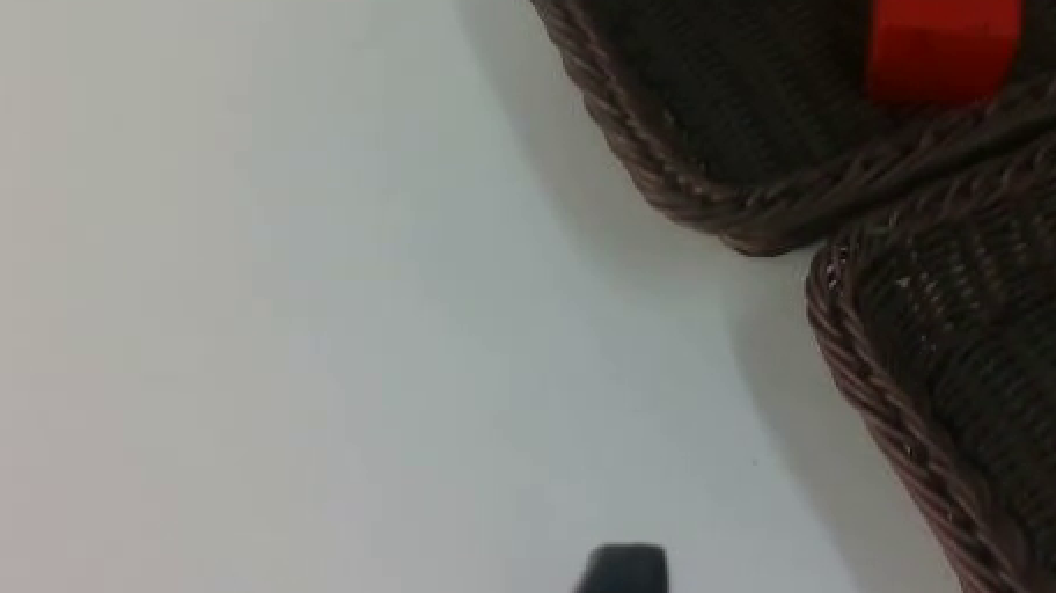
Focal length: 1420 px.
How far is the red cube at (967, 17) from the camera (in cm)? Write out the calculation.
True size ~ 5.2 cm
Edges: (874, 9), (1020, 22)
Size in the image = sqrt((1020 - 874)**2 + (22 - 9)**2) = 147 px
Depth = focal length * true size / size in the image = 1420 * 5.2 / 147 = 50.2 cm
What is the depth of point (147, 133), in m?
0.58
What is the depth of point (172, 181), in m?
0.56
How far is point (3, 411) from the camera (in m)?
0.51
